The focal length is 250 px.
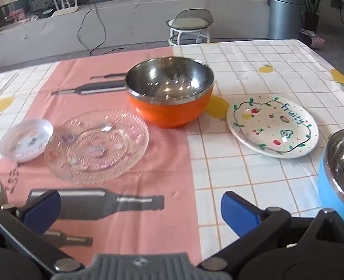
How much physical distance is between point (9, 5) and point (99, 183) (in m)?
2.110

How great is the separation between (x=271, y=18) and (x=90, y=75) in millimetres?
1509

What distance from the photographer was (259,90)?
1.423 feet

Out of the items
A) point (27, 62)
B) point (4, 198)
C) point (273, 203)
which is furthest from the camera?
point (27, 62)

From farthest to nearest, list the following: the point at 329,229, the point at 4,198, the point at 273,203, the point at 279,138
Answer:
1. the point at 279,138
2. the point at 273,203
3. the point at 4,198
4. the point at 329,229

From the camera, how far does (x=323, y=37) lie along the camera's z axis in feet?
5.846

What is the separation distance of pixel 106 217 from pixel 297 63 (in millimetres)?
529

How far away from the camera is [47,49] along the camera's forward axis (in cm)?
161.8

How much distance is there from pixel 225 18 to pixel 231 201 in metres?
1.744

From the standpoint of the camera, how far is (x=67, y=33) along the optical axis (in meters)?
1.560

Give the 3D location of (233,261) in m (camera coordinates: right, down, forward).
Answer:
(0.018, 0.033, 0.062)

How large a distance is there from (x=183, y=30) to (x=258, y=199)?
131.2 cm

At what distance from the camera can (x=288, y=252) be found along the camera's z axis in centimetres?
6.1

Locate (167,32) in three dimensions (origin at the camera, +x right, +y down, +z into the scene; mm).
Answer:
(-20, -750, 1637)

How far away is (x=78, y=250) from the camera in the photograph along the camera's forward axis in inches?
9.00

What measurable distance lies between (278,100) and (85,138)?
31.7 cm

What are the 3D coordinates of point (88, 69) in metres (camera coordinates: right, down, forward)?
(-0.189, -0.160, 0.529)

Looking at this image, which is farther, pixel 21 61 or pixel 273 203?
pixel 21 61

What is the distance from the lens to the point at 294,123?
1.168 ft

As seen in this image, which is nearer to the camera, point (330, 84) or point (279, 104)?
point (279, 104)

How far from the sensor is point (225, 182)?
29.1 centimetres

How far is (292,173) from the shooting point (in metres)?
0.295

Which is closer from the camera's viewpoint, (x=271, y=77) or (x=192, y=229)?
(x=192, y=229)
